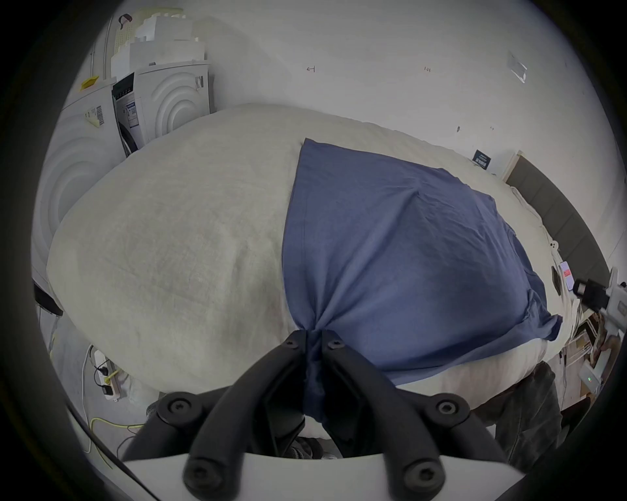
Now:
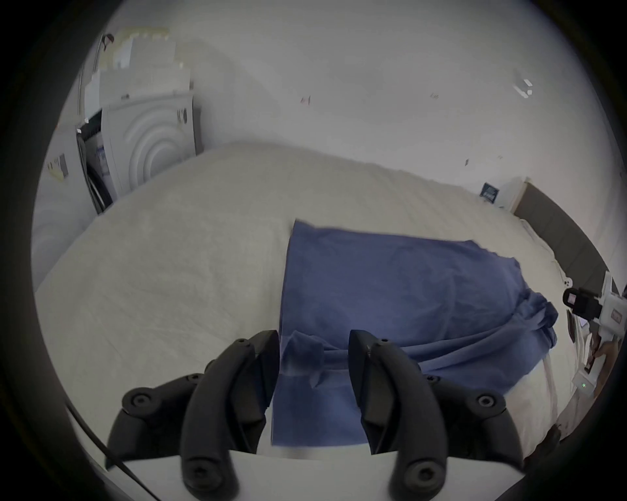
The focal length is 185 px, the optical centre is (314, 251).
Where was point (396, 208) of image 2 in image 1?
[395, 140]
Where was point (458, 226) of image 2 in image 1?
[450, 164]
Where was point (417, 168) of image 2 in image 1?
[413, 128]
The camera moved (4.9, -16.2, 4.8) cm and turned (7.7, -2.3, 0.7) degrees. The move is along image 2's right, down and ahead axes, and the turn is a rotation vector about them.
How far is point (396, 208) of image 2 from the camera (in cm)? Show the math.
In image 1: (395, 140)
Lens distortion: too large to triangulate
Depth by eye ≈ 44.6 cm
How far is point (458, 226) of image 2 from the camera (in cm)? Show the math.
In image 1: (450, 164)
Lens distortion: too large to triangulate
Depth by eye ≈ 44.9 cm
